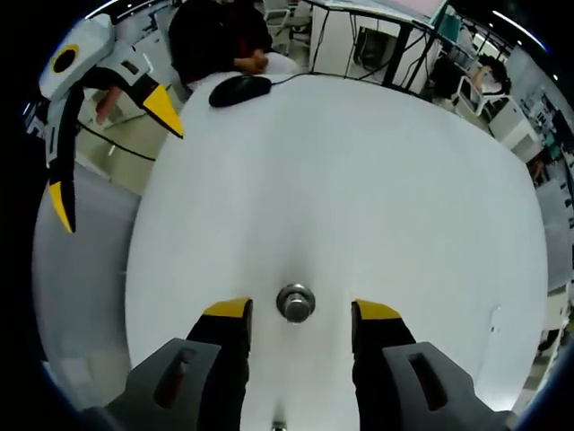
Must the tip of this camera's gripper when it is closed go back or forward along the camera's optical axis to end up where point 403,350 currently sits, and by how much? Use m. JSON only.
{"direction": "back", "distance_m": 0.078}

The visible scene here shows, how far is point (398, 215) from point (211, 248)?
218mm

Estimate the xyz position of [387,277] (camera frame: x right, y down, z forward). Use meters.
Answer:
(0.101, 0.061, 0.181)

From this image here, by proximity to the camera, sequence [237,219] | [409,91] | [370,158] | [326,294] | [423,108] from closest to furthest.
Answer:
[326,294] → [237,219] → [370,158] → [423,108] → [409,91]

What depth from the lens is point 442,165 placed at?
233 millimetres

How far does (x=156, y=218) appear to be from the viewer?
0.658 feet

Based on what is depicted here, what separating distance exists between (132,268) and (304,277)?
0.733 feet

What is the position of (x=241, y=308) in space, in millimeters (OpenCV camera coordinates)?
(-28, 47, 92)

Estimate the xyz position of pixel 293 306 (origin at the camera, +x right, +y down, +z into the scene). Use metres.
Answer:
(0.000, 0.056, 0.114)

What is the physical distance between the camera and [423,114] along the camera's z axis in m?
0.27

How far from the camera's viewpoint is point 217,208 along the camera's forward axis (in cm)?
20.5

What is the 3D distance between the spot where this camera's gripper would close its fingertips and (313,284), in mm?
57

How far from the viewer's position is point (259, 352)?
0.16 m

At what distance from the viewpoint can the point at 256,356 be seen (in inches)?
6.08

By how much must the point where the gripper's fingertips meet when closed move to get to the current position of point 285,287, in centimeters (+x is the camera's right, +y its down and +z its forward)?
(-1.1, 0.4, 5.3)

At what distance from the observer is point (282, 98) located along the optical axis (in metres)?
0.27

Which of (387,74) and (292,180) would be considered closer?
(292,180)

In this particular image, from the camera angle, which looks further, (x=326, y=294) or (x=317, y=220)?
(x=317, y=220)

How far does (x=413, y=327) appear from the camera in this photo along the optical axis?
6.33 inches

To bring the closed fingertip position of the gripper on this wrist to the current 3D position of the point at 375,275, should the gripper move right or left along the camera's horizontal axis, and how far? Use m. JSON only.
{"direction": "right", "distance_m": 0.083}

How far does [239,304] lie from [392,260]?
16.6 centimetres

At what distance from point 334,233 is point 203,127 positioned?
9.68 inches

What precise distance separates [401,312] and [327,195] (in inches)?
6.27

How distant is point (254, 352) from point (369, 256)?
0.16 m

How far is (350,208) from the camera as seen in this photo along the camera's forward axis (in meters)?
0.21

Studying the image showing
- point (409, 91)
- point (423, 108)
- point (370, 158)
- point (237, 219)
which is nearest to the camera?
point (237, 219)
